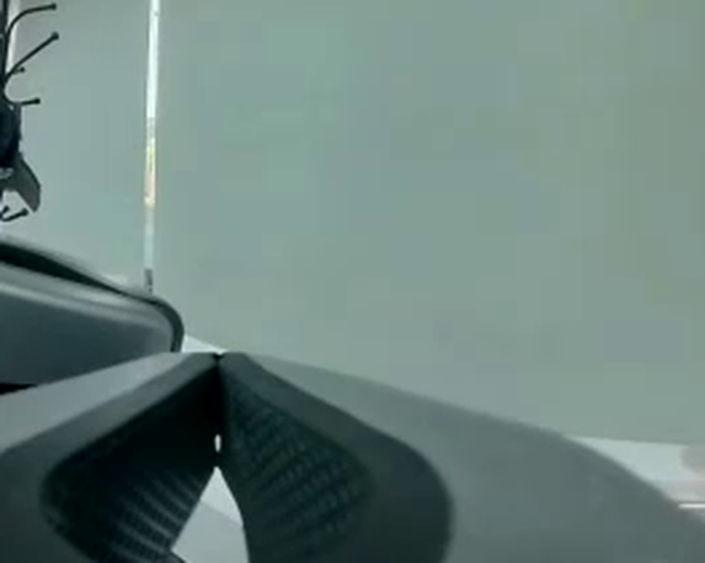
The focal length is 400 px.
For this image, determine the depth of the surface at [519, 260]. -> The surface at [519, 260] sits about 78.7 centimeters away.
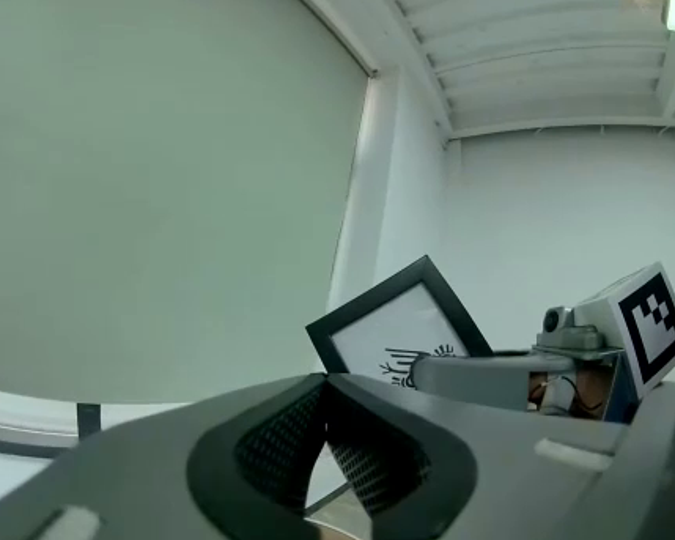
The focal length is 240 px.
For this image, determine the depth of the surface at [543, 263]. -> The surface at [543, 263] sits about 160.8 centimeters away.
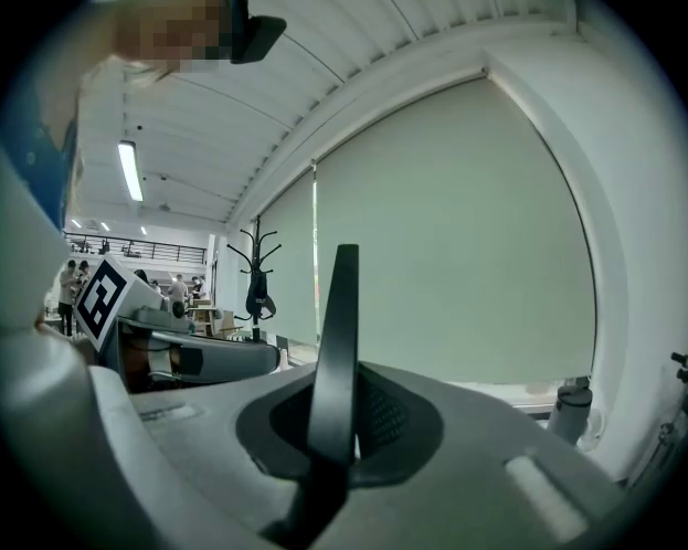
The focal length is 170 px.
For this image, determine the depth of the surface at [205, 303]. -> The surface at [205, 303] sits about 366.0 centimeters away.
